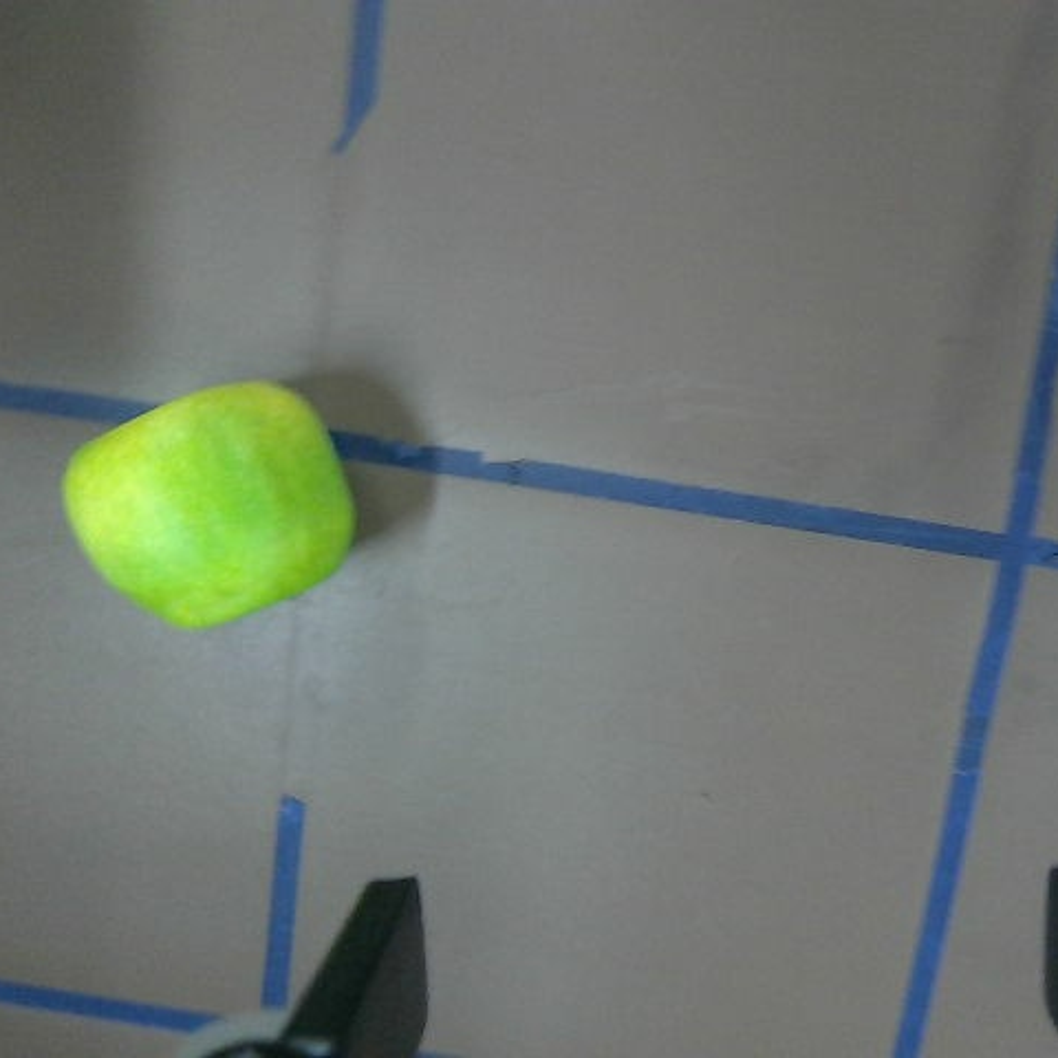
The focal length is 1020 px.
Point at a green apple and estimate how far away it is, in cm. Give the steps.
Position in the image: (210, 505)
Edge pixels: (89, 557), (336, 456)
Apparent span = sqrt((336 - 89)^2 + (557 - 456)^2) = 267 px
True span: about 7.8 cm
Distance from the camera = focal length * true span / apparent span = 1020 * 7.8 / 267 = 29.8 cm
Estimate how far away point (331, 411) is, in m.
0.359
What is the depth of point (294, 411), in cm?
32.4
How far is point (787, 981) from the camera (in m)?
0.390
